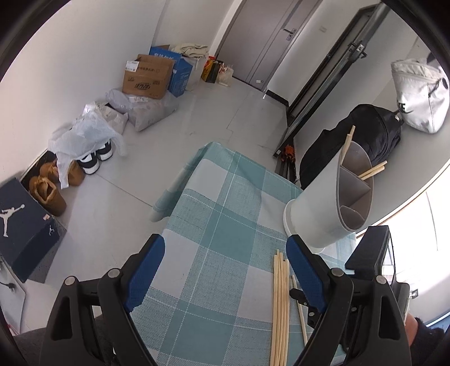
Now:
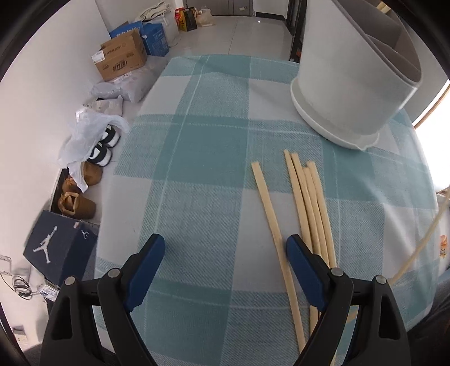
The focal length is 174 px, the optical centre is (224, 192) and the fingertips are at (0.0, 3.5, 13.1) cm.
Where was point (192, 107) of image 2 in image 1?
[227, 202]
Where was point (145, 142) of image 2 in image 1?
[196, 215]
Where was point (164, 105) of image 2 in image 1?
[209, 190]
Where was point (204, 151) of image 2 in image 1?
[232, 237]
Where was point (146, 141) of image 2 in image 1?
[196, 215]
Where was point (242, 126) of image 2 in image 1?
[253, 227]
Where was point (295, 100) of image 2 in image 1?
[285, 219]
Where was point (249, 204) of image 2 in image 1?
[251, 274]
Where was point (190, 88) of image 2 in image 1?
[226, 183]
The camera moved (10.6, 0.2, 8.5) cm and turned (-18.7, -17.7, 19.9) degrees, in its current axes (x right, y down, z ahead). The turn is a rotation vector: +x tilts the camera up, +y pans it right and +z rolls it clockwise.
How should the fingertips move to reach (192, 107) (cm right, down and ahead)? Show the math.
In image 1: (227, 202)
Lens distortion: significant, but it mostly cancels in the depth
Corrected for the turn = (227, 202) rotated by (18.7, 17.7, -19.9) degrees = (276, 132)
Shift in x = 276 − 192 = 84 px
Pixels from centre = 276 − 224 = 52 px
Depth = (focal length × move right − pixels from centre × move ahead) / shift = (174 × 10.6 − 52 × 8.5) / 84 = (1844.4 − 442) / 84 = 1402.4 / 84 = 16.7 cm
Right of the camera ≈ -3.4 cm
Down from the camera ≈ -8.9 cm
From the fingertips = (right, down, depth) − fingertips = (-3.4, -8.9, 16.7) − (0.0, 3.5, 13.1) = (-3.4, -12.4, 3.6) cm
Is that point where the fingertips would close? no
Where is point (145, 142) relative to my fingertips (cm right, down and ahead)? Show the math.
In image 1: (196, 215)
Lens distortion: too large to triangulate
Depth ≈ 14.7 cm
Right of the camera ≈ -7.5 cm
Down from the camera ≈ -4.7 cm
From the fingertips = (right, down, depth) − fingertips = (-7.5, -4.7, 14.7) − (0.0, 3.5, 13.1) = (-7.5, -8.2, 1.6) cm
Is that point where the fingertips would close? no
